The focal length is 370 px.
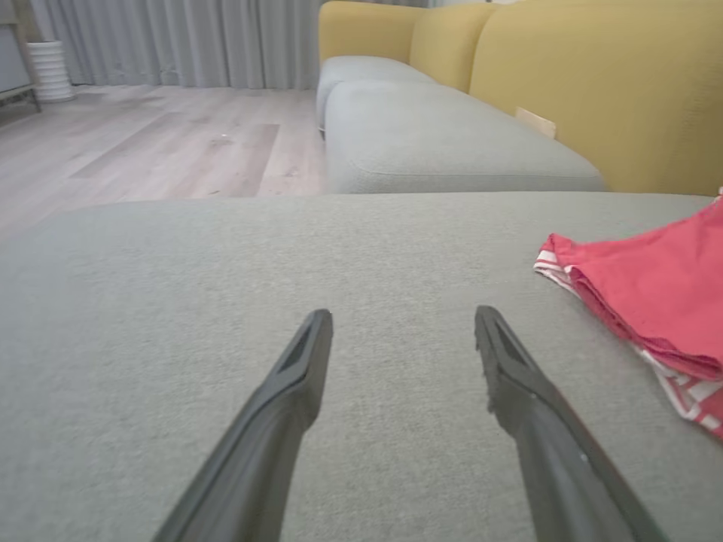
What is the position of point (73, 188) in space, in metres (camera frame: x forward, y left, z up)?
(1.436, 1.050, 0.301)

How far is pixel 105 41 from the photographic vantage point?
10.527 ft

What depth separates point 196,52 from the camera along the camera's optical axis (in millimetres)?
3299

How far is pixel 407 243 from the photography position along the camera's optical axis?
1.119ft

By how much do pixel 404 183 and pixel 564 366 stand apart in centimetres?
49.4

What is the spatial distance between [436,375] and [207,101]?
316.6cm

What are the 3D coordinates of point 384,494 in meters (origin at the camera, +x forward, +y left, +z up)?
(0.169, -0.011, -0.107)

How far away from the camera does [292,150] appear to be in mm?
1902

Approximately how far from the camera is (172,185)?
1.470 m

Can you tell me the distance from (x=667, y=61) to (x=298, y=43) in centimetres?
335.1

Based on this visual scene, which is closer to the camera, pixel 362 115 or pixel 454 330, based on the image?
pixel 454 330

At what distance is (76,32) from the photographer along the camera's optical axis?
315.3 cm

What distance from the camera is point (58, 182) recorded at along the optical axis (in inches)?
58.23

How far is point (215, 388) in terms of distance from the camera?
0.215 metres

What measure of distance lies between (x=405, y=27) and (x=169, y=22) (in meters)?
2.009

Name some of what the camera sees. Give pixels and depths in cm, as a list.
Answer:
- garment (711, 294): 22.3 cm
- yellow backrest (636, 76): 68.7 cm

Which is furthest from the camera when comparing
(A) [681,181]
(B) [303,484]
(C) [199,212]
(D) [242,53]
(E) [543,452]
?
(D) [242,53]
